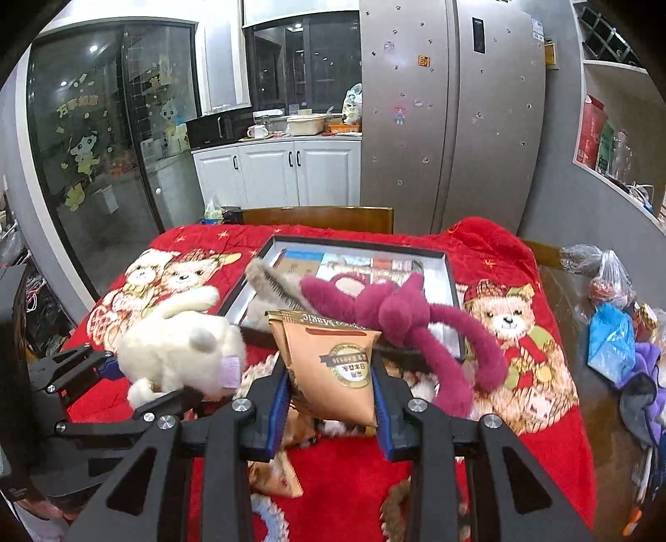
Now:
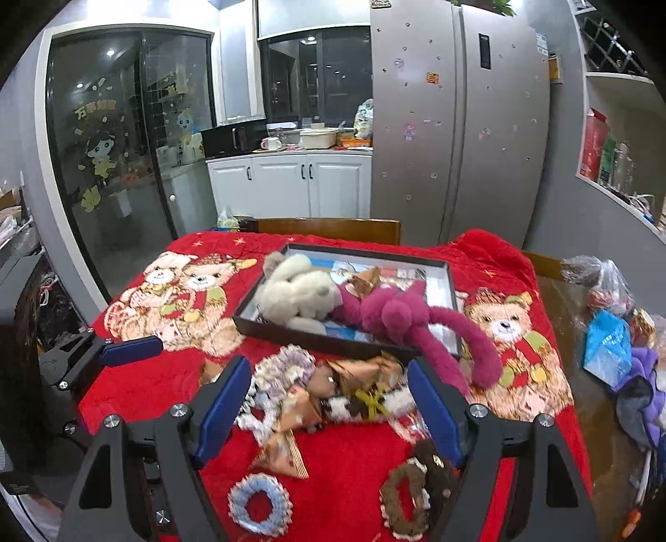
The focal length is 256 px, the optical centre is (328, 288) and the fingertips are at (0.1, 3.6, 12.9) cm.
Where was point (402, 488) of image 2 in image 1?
[403, 505]
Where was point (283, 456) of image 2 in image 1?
[275, 475]
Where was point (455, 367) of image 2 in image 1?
[458, 370]
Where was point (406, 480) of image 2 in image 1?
[406, 497]
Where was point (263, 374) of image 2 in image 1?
[248, 384]
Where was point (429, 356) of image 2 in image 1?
[432, 359]
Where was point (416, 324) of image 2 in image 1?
[416, 325]
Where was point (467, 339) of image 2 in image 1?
[471, 339]
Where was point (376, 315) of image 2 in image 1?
[373, 315]
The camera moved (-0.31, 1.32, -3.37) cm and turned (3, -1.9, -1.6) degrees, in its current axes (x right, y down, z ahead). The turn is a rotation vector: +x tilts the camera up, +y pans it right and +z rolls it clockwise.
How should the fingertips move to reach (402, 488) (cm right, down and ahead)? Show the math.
Same point in image 1: (403, 505)
Lens distortion: too large to triangulate
Estimated depth ≈ 18.5 cm
Right of the camera ≈ 7.2 cm
Down from the camera ≈ 19.5 cm
From the fingertips = (right, down, depth) − fingertips = (7.2, 19.5, 18.5) − (0.1, 3.6, 12.9) = (7.1, 15.9, 5.6) cm
Between the fingers? no
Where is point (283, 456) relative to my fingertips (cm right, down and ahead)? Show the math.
Same point in image 1: (275, 475)
Lens distortion: too large to triangulate
Estimated depth ≈ 20.5 cm
Right of the camera ≈ -4.3 cm
Down from the camera ≈ 16.1 cm
From the fingertips = (right, down, depth) − fingertips = (-4.3, 16.1, 20.5) − (0.1, 3.6, 12.9) = (-4.4, 12.5, 7.6) cm
Between the fingers? no
